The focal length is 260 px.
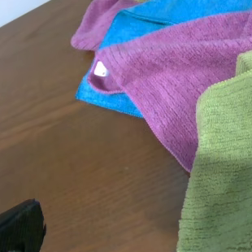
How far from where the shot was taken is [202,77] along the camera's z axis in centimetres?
23.7

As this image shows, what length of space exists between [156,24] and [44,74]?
0.625 ft

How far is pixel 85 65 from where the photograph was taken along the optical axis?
0.380 meters

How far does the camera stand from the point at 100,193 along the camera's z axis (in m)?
0.253

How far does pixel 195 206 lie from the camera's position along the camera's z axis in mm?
178

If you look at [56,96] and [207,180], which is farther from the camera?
[56,96]

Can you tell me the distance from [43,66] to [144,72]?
21.5 cm

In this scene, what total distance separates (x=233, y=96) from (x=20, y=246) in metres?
0.165

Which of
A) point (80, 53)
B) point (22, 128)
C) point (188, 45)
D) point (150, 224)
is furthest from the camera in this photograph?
point (80, 53)

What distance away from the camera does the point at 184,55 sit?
24.1 cm

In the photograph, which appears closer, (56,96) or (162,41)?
(162,41)

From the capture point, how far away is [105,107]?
31.4 centimetres

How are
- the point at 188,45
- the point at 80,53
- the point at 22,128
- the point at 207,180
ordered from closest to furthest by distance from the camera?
the point at 207,180 → the point at 188,45 → the point at 22,128 → the point at 80,53

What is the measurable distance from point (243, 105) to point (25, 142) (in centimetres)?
26.2

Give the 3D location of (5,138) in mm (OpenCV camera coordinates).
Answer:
(-152, 16, 364)

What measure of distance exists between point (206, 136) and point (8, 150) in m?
0.256

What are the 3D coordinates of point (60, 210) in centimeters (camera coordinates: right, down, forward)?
(-6.0, 8.0, 26.2)

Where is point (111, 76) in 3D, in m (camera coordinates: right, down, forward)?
(-0.015, -0.056, 0.307)

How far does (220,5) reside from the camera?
10.63 inches

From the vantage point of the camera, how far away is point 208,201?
174 mm

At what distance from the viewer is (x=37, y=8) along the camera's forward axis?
22.22 inches

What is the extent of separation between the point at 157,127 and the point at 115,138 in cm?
5.4

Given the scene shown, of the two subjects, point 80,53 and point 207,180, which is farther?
point 80,53
